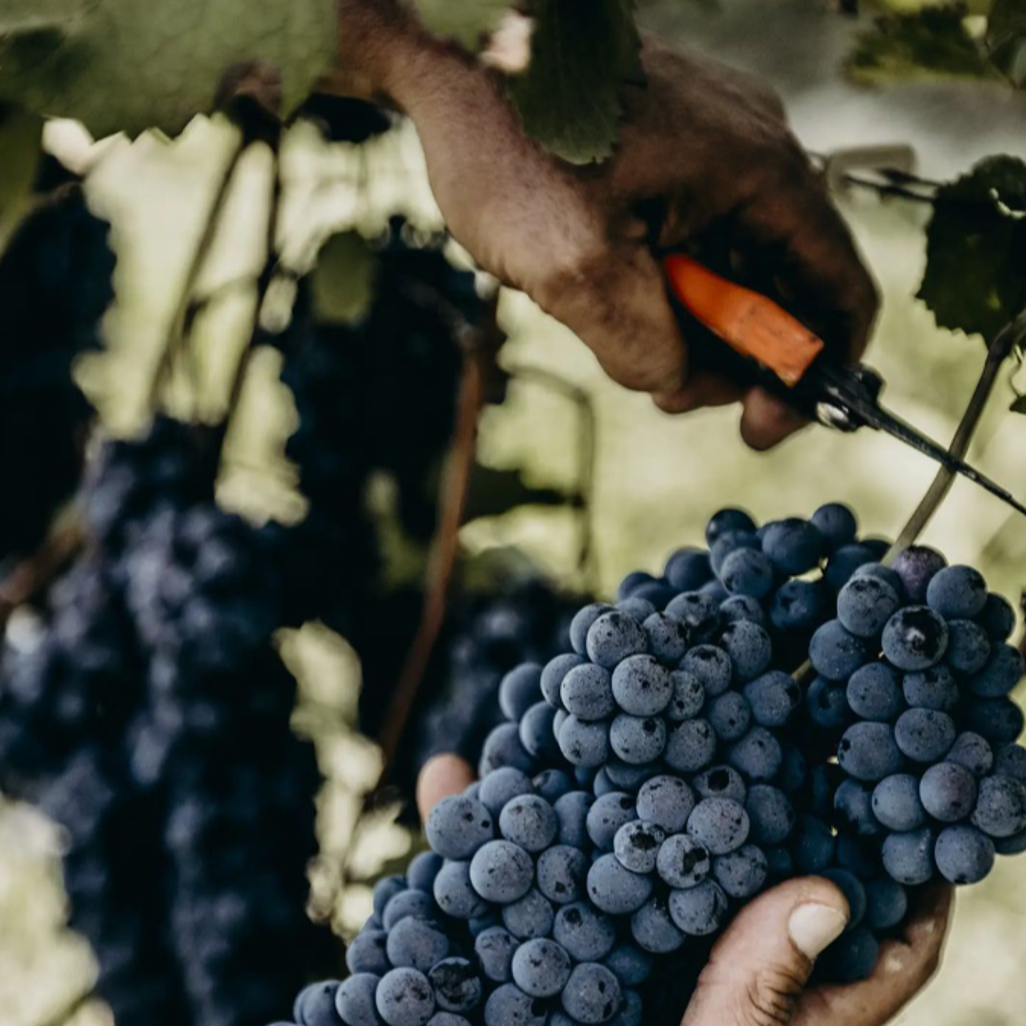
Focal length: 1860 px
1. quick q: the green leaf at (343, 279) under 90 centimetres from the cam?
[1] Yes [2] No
1
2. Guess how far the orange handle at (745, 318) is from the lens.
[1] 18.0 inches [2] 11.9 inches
1
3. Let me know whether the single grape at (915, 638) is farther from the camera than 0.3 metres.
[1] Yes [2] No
1
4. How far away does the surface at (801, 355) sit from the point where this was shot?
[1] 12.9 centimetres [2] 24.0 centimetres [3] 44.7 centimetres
3
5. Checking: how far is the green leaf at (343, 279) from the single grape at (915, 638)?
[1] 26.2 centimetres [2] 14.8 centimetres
1
